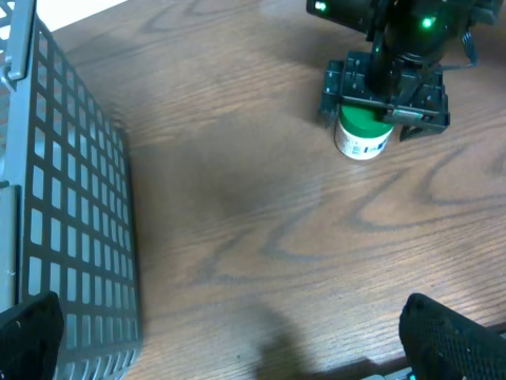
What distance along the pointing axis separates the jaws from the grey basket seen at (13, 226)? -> roughly 9.8 centimeters
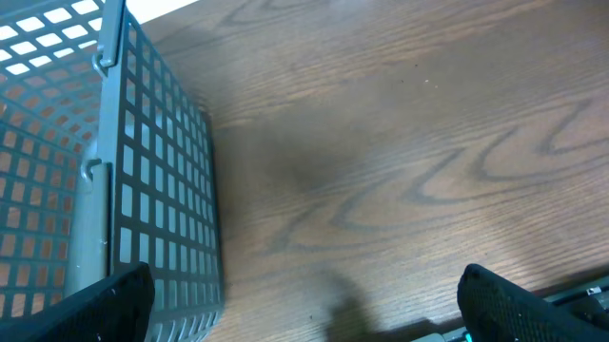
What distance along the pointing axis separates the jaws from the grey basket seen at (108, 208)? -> roughly 9.6 centimeters
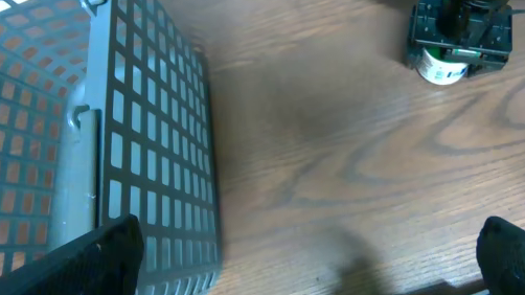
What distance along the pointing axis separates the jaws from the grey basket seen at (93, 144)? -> roughly 10.0 centimeters
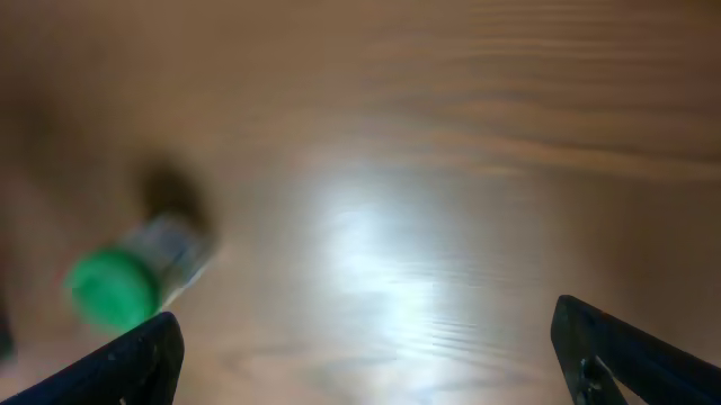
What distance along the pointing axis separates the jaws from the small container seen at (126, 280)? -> roughly 14.4 centimeters
